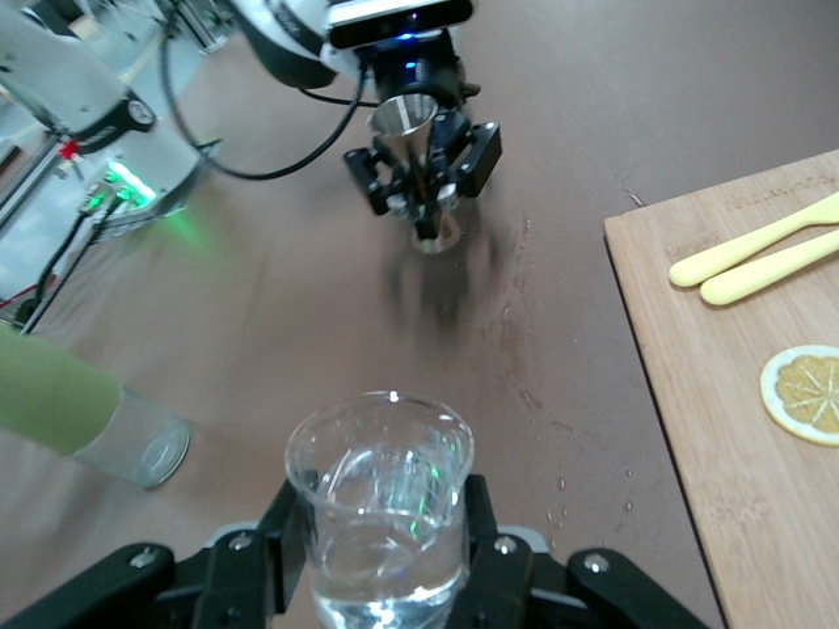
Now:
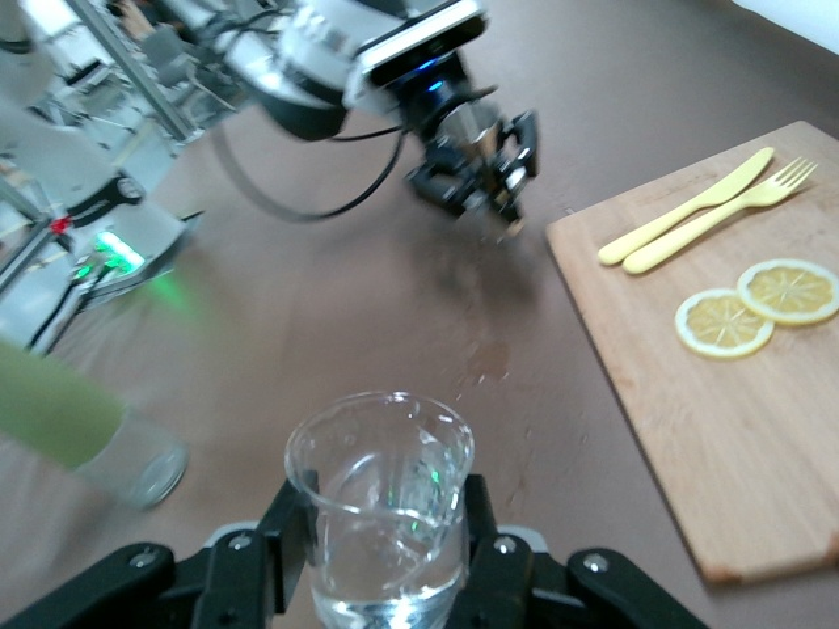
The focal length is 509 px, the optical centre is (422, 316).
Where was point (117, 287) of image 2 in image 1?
[130, 220]
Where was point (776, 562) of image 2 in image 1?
out of view
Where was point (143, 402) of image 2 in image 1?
[150, 362]
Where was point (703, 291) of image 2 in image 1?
[801, 345]
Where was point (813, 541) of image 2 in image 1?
out of view
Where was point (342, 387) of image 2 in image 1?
[357, 384]
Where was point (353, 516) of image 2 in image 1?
moved
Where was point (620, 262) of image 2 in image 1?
[696, 286]
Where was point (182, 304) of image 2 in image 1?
[195, 251]
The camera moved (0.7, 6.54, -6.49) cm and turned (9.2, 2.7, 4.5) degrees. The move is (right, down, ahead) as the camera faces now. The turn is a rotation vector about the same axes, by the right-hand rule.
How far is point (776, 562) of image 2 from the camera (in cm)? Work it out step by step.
Match in image 1: out of view, so can't triangulate
Depth by eye ~ 24.7 cm
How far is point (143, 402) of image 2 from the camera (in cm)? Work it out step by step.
Match in image 1: (150, 362)
Lens distortion: small
Corrected for the turn = (150, 362) rotated by (-9.2, -2.7, -4.5) degrees = (117, 473)
Parallax in y = 473 - 402 = 71 px
Pixels from centre = 473 - 316 = 157 px
Depth = (focal length * move down - pixels from centre * move ahead) / parallax = (509 * 6.54 - 157 * (-6.49)) / 71 = (3328.86 - (-1018.93)) / 71 = 4347.79 / 71 = 61.2 cm
